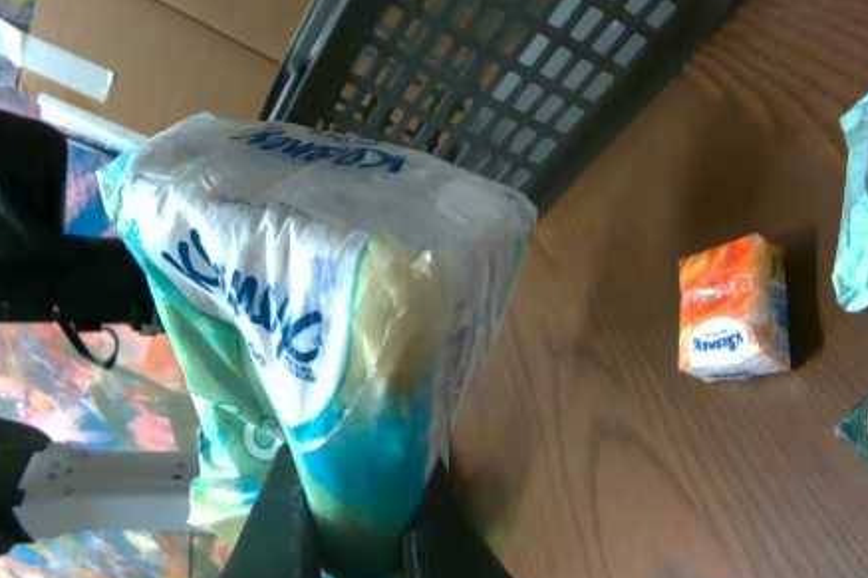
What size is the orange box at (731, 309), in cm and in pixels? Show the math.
True size: about 7.7 cm
Edge pixels: (727, 242), (736, 379)
Size in the image = sqrt((736 - 727)^2 + (379 - 242)^2) = 137 px
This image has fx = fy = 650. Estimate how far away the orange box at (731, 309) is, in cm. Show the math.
Distance from the camera = focal length * true size / size in the image = 650 * 7.7 / 137 = 36.5 cm
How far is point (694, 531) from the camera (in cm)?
34.6
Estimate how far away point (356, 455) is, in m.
0.072
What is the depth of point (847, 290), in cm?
31.0
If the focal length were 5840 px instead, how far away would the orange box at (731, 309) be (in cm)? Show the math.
Distance from the camera = focal length * true size / size in the image = 5840 * 7.7 / 137 = 328.2 cm
